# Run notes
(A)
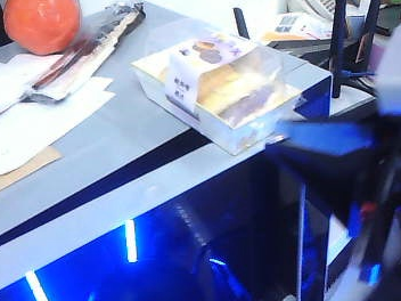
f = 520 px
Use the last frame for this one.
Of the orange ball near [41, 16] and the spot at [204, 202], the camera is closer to the spot at [204, 202].
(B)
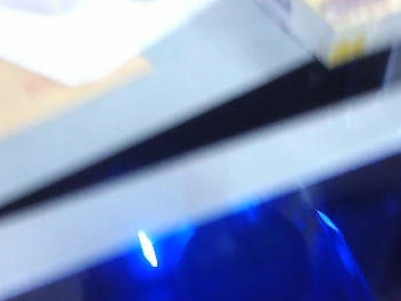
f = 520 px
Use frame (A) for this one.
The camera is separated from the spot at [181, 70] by 403 mm.
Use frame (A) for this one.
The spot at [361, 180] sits 323 mm from the camera.
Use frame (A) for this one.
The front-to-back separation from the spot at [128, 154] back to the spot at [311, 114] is 90 mm.
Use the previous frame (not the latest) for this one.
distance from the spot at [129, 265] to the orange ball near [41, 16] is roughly 283 mm
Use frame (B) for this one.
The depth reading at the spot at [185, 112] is 272 mm.
